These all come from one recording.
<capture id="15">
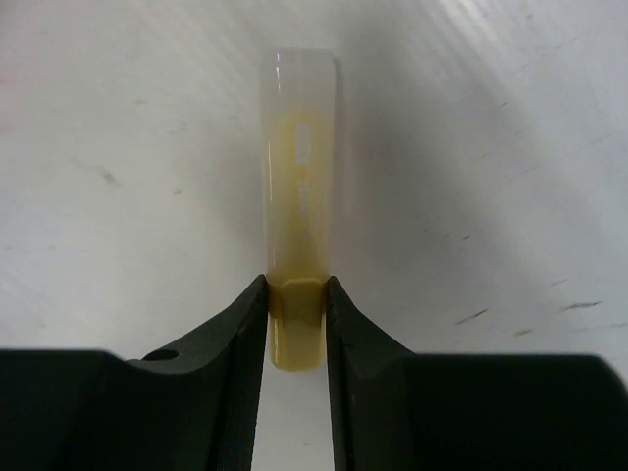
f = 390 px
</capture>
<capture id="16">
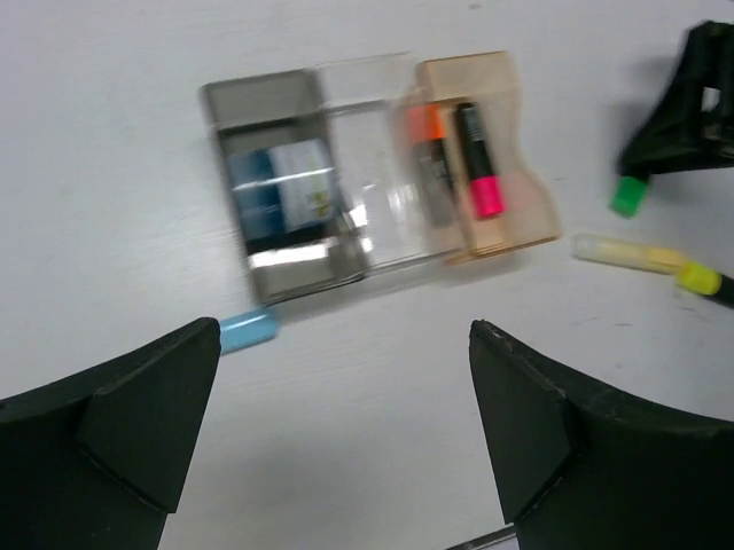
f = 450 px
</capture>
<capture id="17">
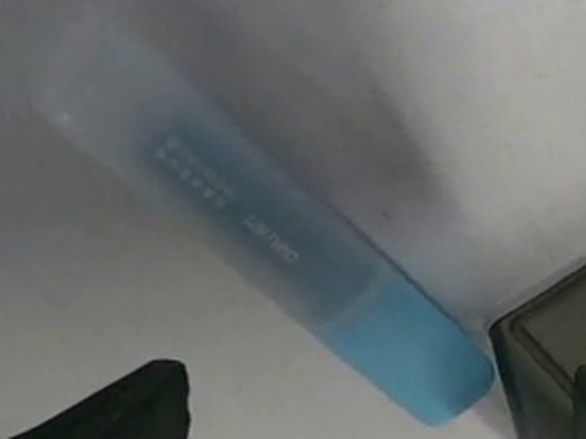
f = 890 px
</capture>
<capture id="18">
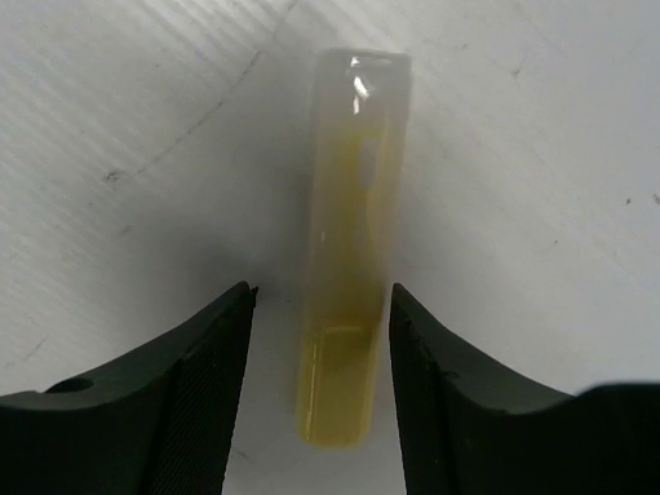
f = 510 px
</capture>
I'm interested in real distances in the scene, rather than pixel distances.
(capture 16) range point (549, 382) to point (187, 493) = 33 cm
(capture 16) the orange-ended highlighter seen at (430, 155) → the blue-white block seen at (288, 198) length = 15 cm
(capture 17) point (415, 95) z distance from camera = 18 cm
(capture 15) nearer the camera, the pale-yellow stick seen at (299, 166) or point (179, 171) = The pale-yellow stick seen at (299, 166)
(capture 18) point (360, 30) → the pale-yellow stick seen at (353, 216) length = 5 cm
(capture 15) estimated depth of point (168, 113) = 15 cm
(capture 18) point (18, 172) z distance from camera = 13 cm
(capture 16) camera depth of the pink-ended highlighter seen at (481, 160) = 40 cm
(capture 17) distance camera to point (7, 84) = 17 cm
